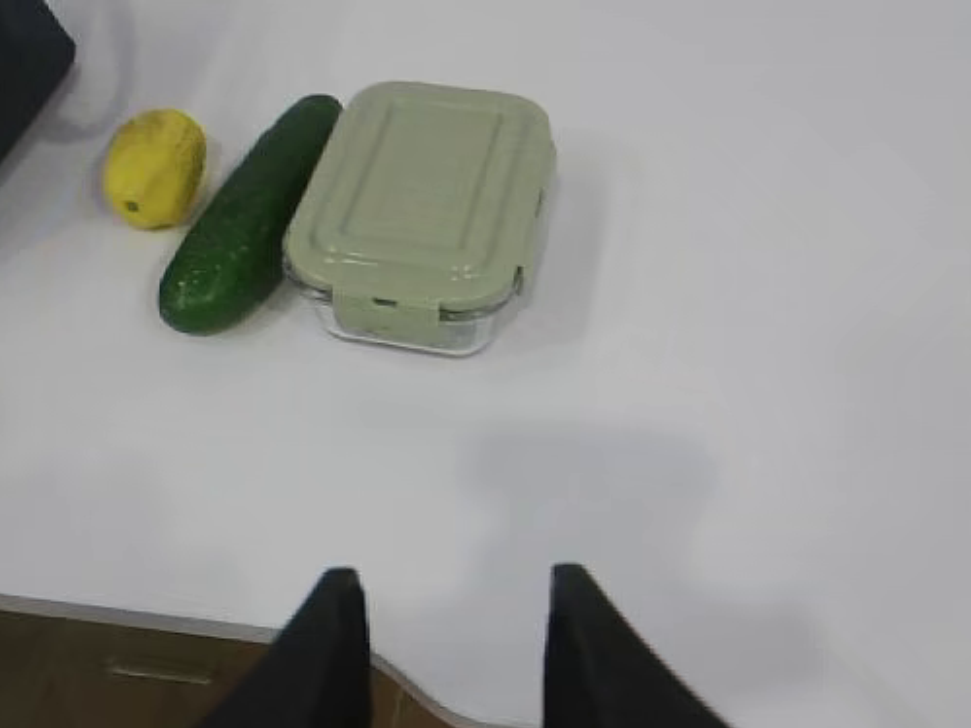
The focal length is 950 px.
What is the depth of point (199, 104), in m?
0.55
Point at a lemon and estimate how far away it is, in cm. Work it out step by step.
Pixel: (154, 170)
Edge pixels: (153, 109), (153, 228)
Apparent size = 228 - 109 = 119 px
Actual size ≈ 5.9 cm
Depth = focal length * actual size / apparent size = 950 * 5.9 / 119 = 47.1 cm
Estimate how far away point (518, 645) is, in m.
0.36
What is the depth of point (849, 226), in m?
0.48
